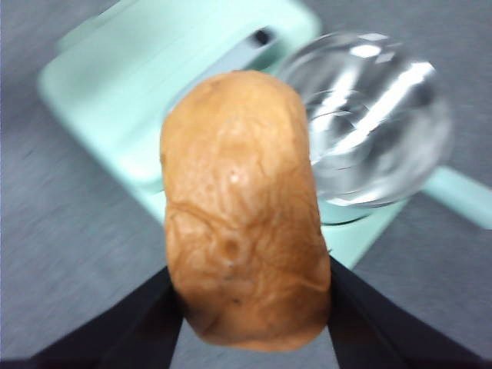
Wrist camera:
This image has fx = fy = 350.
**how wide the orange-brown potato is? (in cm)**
4.6

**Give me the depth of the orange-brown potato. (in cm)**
9.3

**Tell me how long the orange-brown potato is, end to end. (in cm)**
8.5

